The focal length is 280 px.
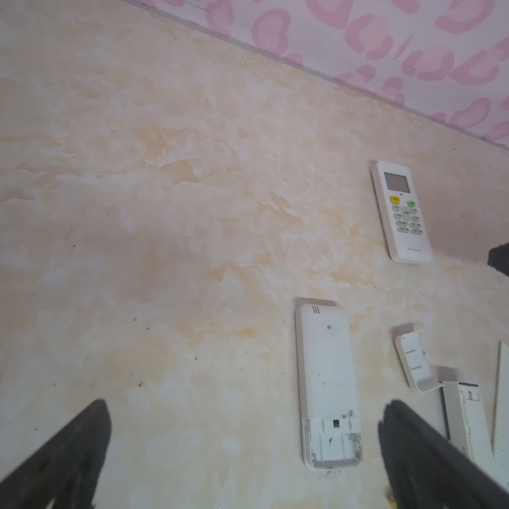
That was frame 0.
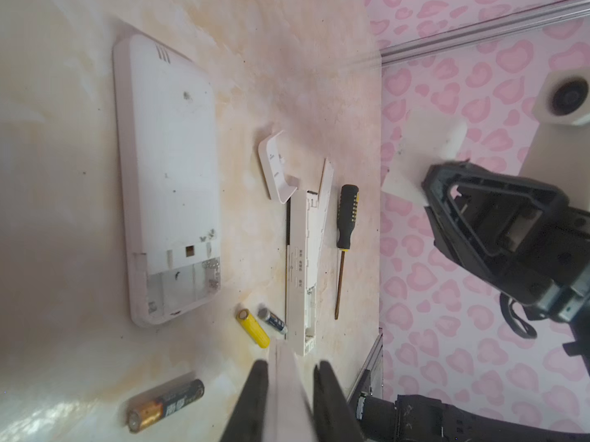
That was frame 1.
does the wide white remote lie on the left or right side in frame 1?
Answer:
left
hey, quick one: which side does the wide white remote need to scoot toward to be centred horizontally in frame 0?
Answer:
left
